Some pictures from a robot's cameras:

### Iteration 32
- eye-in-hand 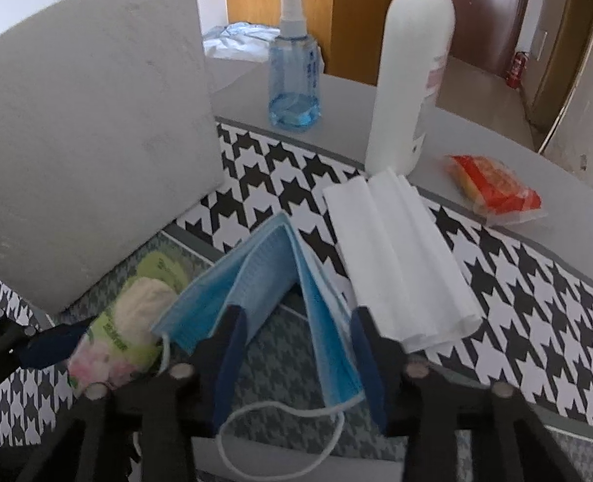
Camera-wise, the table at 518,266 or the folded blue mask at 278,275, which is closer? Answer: The folded blue mask
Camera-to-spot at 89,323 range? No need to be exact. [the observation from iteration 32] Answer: Roughly 0.13 meters
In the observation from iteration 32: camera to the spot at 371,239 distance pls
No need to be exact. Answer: Roughly 0.18 meters

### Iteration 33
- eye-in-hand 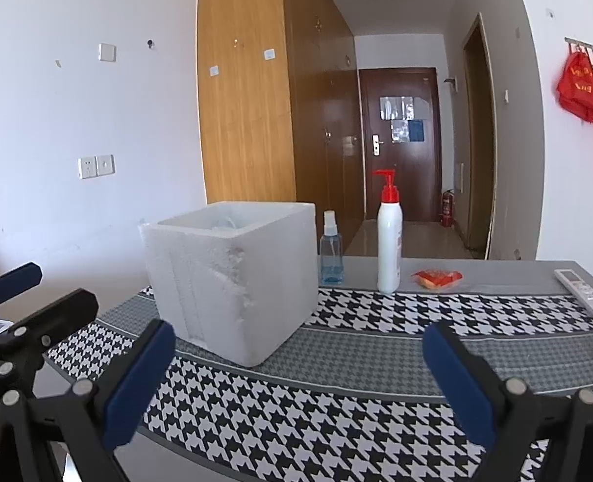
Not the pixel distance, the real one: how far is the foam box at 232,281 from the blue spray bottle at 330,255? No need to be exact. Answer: Roughly 0.26 meters
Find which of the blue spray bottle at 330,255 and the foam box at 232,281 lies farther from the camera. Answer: The blue spray bottle
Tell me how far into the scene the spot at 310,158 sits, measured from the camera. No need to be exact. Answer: Roughly 1.77 meters
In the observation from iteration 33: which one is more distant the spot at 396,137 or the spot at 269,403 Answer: The spot at 396,137
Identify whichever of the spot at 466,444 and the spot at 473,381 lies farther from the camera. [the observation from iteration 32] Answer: The spot at 473,381
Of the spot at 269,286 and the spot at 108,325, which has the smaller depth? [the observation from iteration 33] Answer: The spot at 269,286
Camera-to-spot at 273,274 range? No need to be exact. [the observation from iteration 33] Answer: Roughly 0.34 meters
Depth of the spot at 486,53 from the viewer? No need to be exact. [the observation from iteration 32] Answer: Roughly 2.34 meters
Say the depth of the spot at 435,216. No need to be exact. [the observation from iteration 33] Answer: Roughly 3.65 meters
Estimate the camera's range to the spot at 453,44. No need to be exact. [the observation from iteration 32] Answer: Roughly 2.50 meters
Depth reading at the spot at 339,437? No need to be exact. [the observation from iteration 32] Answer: Roughly 0.12 meters
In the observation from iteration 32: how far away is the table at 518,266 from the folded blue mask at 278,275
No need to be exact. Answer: Roughly 0.17 meters
